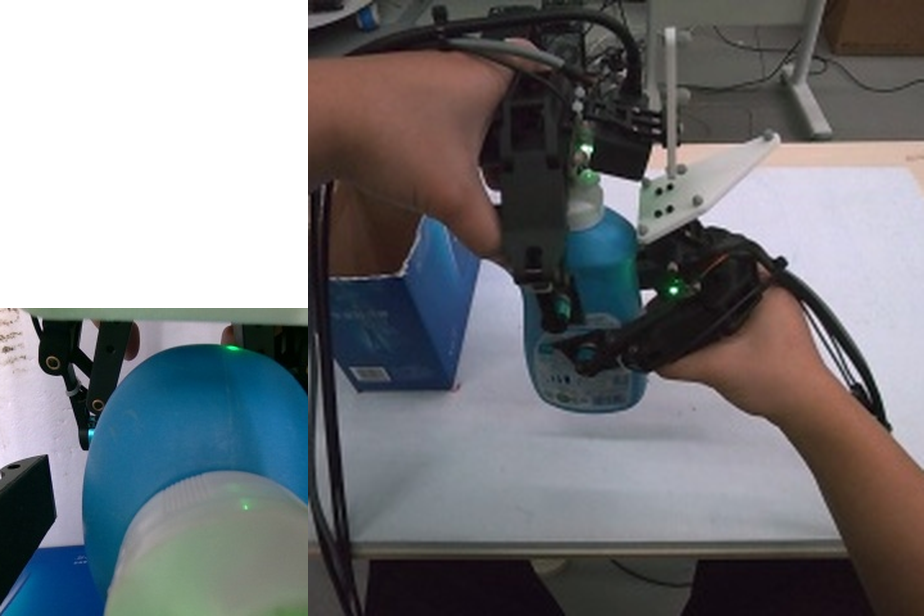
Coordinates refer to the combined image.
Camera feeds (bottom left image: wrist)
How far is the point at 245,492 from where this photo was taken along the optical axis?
58 millimetres

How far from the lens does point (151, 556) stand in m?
0.05

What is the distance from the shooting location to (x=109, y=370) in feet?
0.37

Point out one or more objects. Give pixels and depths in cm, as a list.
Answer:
- cap [248,553]: 4.6 cm

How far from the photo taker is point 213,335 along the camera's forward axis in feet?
0.90

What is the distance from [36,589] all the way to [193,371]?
0.26m

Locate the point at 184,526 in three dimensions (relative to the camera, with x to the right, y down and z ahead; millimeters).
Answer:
(6, 12, 51)

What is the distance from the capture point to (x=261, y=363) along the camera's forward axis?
0.246ft

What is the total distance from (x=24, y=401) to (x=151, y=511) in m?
0.27

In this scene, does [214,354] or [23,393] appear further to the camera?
[23,393]

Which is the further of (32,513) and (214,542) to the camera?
(32,513)

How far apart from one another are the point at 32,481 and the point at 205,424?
56mm

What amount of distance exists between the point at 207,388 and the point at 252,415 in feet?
0.04

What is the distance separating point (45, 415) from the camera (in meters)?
0.29

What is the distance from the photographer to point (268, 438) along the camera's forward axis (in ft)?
0.23

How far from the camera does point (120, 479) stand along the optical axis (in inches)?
2.89

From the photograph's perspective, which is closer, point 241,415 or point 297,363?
point 241,415

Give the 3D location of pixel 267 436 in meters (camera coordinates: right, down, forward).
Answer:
(0.029, -0.006, 0.069)
